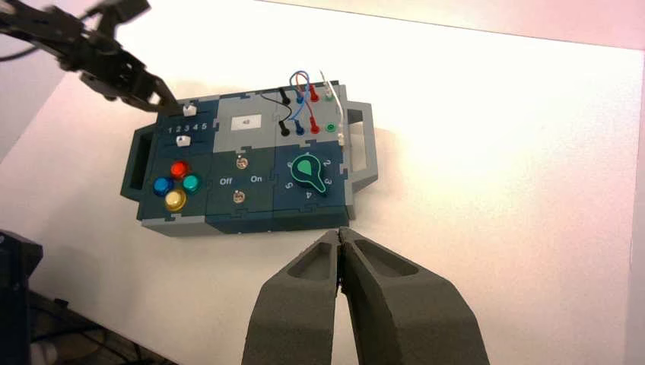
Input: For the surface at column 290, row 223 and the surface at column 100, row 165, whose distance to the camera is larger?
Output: surface at column 100, row 165
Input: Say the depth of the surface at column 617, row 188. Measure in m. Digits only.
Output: 0.471
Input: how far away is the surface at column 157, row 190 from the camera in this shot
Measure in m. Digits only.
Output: 0.478
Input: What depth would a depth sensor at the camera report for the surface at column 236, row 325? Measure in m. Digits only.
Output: 0.486
